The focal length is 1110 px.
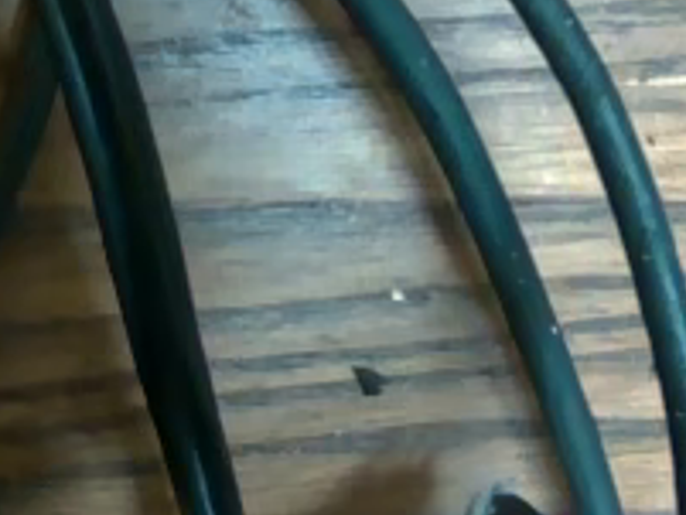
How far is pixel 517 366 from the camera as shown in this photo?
0.110m

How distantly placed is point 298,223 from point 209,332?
13 mm

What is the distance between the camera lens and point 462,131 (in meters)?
0.100

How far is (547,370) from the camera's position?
10.8 centimetres

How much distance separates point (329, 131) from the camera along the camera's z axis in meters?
0.100

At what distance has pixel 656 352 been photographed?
11.3 cm

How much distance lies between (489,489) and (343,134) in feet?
0.115

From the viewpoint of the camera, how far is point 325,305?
10.3 cm

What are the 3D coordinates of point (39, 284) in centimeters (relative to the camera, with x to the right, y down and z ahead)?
(-2.6, 0.2, 9.5)

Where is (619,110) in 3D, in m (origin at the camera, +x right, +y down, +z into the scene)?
(0.026, -0.014, 0.106)

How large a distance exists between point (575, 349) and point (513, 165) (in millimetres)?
19

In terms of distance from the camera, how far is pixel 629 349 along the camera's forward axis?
11.3 centimetres

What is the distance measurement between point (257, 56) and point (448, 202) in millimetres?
23

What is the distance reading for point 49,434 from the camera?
98 mm

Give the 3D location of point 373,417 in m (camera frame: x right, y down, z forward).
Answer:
(0.003, 0.015, 0.106)

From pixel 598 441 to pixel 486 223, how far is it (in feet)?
0.083

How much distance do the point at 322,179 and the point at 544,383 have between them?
29mm

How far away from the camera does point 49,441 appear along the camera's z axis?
3.84 inches
